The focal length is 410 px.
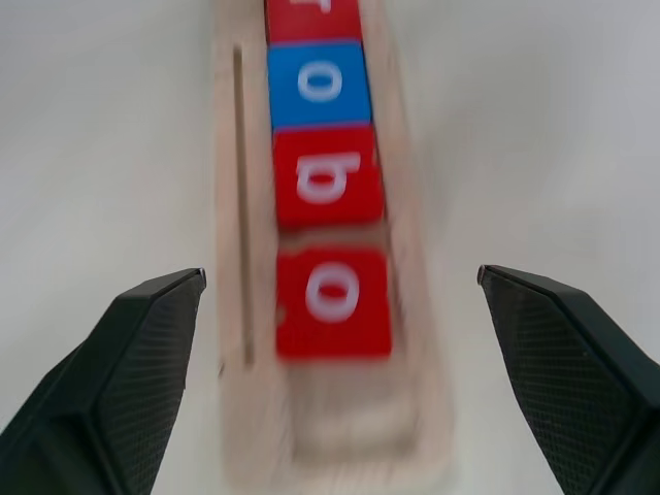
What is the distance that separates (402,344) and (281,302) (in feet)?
0.114

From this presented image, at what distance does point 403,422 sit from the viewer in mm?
106

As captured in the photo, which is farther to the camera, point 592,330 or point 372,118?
point 372,118

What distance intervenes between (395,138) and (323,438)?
0.289 feet

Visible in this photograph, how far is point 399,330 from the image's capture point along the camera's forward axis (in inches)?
4.33

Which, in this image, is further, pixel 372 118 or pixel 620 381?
pixel 372 118

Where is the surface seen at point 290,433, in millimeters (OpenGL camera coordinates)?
(-9, -47, -103)

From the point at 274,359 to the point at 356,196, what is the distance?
49mm

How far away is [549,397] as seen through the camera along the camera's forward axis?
7.4 centimetres

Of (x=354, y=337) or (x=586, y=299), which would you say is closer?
(x=586, y=299)

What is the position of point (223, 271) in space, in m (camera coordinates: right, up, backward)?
(-0.028, -0.007, -0.115)

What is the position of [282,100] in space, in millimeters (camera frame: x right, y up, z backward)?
(-13, 45, -124)

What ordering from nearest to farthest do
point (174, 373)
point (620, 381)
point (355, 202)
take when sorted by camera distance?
point (620, 381) → point (174, 373) → point (355, 202)

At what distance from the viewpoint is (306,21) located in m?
0.132

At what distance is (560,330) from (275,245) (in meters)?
0.071

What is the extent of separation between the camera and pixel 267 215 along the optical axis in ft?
0.384

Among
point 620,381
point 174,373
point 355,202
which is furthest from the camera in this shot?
point 355,202

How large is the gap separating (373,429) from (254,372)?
1.34 inches

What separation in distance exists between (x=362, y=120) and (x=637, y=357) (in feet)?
0.289

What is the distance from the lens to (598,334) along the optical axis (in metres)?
0.064

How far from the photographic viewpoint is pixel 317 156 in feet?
0.385

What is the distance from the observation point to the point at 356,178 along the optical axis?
0.114 m

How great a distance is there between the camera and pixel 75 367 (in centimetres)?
6.0
